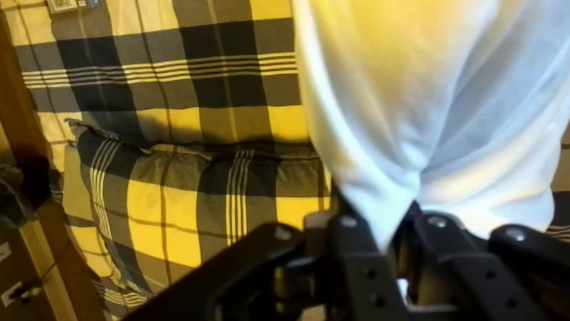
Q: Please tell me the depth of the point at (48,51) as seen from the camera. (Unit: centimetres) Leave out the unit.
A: 103.2
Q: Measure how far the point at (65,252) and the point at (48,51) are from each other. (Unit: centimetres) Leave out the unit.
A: 167.5
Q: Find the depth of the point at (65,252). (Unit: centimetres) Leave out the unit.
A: 241.2
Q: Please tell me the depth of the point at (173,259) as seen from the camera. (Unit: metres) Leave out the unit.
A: 0.910
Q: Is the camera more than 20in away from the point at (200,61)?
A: yep
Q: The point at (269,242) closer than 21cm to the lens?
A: yep
